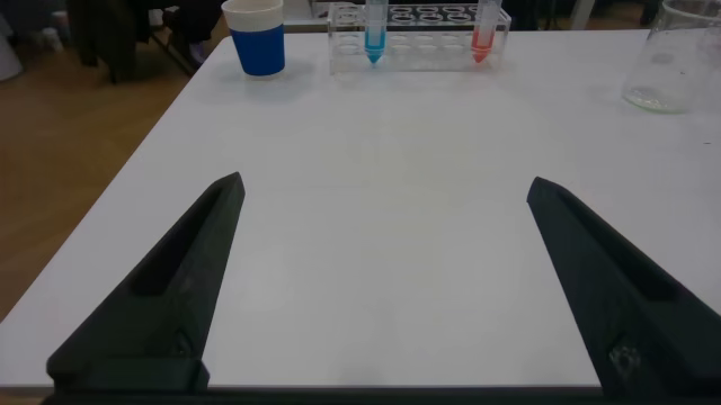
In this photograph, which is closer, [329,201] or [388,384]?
[388,384]

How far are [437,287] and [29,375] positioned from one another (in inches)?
10.10

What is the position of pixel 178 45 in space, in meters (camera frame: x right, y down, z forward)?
(-1.066, -0.946, 2.193)

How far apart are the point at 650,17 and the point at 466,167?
3.38 meters

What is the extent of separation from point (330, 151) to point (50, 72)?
2.75 m

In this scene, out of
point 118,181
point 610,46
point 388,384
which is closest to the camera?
point 388,384

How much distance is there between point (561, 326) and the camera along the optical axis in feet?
0.77

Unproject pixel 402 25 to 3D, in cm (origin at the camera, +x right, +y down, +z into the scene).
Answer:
(7.1, -25.7, 52.8)

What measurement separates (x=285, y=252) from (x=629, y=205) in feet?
0.97

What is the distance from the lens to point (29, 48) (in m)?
2.53

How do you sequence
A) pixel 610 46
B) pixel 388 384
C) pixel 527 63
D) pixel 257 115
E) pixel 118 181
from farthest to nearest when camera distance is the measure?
pixel 610 46 > pixel 527 63 > pixel 257 115 > pixel 118 181 > pixel 388 384

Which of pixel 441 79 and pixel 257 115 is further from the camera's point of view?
pixel 441 79

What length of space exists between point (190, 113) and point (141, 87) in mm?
2021

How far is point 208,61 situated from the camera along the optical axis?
21.66 inches

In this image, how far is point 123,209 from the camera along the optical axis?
12.39 inches

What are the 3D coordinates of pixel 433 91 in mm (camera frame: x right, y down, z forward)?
(103, -142, 472)

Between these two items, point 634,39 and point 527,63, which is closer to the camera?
point 527,63

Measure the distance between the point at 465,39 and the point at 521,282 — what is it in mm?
421

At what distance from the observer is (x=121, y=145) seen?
1.66 meters

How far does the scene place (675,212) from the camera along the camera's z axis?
0.31m

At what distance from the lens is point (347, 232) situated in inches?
11.58

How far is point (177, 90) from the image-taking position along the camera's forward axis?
204.3cm

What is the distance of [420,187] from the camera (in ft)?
1.09
